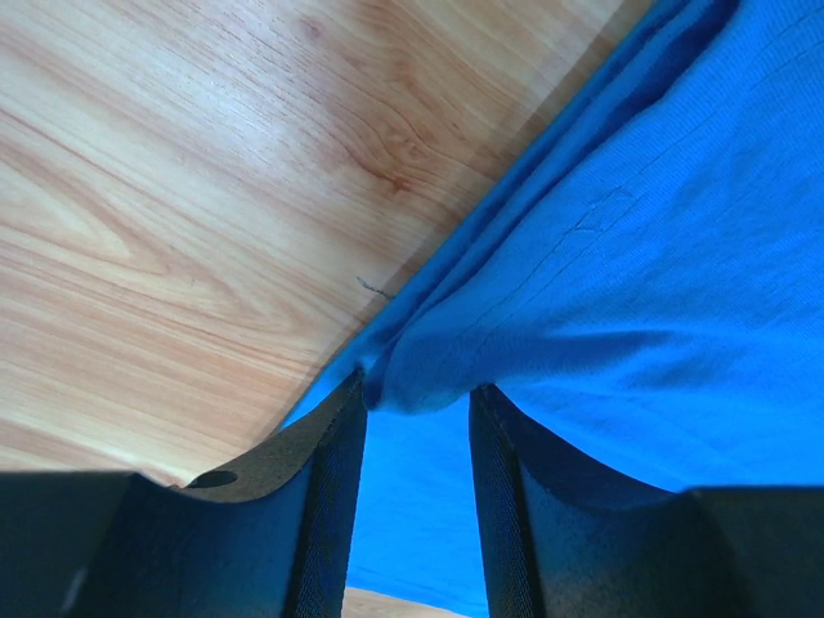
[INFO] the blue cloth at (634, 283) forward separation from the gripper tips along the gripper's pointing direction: 0.2 inches
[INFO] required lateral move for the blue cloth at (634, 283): right
